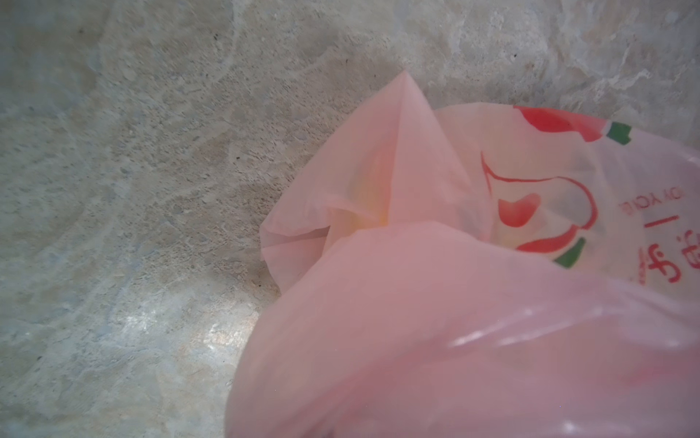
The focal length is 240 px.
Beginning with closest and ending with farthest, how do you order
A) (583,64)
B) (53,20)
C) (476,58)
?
(53,20)
(476,58)
(583,64)

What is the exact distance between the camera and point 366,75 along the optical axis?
159 millimetres

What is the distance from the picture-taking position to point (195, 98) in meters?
0.127

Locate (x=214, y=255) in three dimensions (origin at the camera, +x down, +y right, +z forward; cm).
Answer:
(1.3, -7.1, 13.9)

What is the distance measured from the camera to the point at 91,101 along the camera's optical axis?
0.112 meters

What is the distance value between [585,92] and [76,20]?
1.283 ft

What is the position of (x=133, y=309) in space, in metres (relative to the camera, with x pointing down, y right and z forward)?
(0.038, -0.107, 0.128)

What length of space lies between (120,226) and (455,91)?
229 millimetres

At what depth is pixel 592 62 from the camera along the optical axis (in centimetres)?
24.5

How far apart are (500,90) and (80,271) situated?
0.301 metres

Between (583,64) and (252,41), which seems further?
(583,64)

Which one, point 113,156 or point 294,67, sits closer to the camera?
point 113,156

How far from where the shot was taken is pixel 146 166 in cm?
12.3

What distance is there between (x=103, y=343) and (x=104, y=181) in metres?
0.077

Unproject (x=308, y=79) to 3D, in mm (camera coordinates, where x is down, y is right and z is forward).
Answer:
(-84, -19, 146)

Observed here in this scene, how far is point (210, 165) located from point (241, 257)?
5.0cm

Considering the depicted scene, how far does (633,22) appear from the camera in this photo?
0.263 metres

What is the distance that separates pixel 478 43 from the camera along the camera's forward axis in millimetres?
189

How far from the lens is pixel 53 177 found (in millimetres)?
110

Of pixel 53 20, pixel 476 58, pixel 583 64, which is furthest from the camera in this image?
pixel 583 64

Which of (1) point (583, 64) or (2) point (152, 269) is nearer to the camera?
(2) point (152, 269)

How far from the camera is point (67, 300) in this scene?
0.117 m

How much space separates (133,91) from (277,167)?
7.3cm
